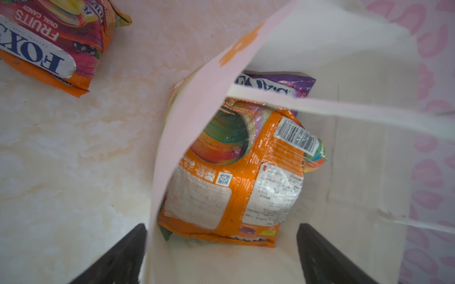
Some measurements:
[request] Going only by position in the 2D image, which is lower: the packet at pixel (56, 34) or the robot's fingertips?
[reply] In the 2D image, the robot's fingertips appear lower than the packet at pixel (56, 34).
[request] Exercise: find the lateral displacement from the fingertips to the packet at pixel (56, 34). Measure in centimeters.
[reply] Just about 19.3 cm left.
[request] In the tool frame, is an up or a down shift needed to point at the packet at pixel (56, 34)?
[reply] You'd move up.
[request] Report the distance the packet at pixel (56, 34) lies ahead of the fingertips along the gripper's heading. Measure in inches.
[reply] Roughly 6.0 in.
